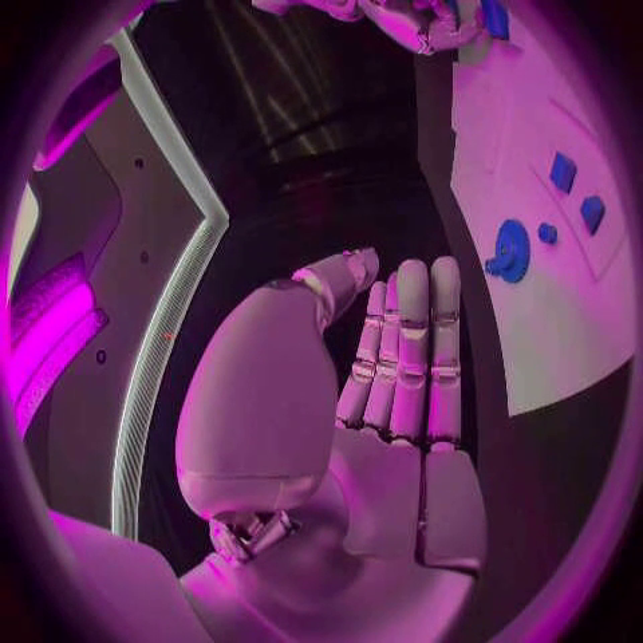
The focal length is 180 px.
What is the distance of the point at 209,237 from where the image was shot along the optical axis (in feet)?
4.181

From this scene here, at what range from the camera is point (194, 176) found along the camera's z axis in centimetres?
105.5

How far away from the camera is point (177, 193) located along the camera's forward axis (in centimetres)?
100.8

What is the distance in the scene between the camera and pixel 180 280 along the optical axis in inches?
41.52

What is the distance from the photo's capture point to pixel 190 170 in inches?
39.82

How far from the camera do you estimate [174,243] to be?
104.9 centimetres

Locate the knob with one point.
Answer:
(509, 249)
